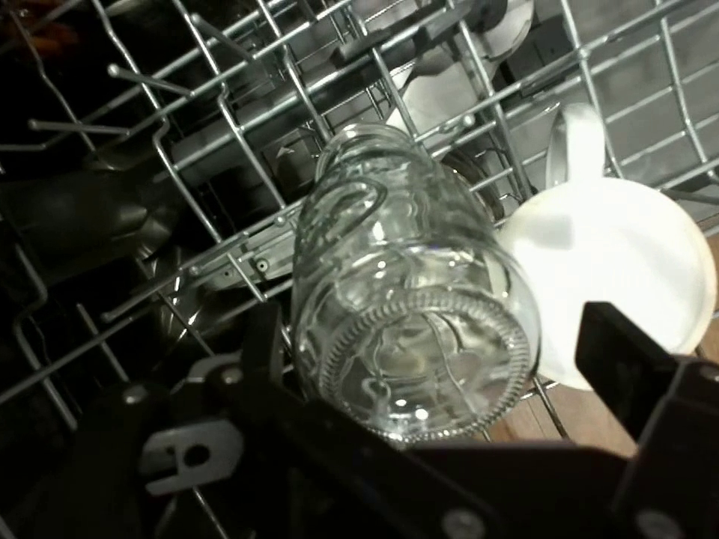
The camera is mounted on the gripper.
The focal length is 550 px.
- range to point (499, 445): 9.9 centimeters
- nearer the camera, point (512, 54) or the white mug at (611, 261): the white mug at (611, 261)
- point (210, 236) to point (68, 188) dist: 8.4 centimeters
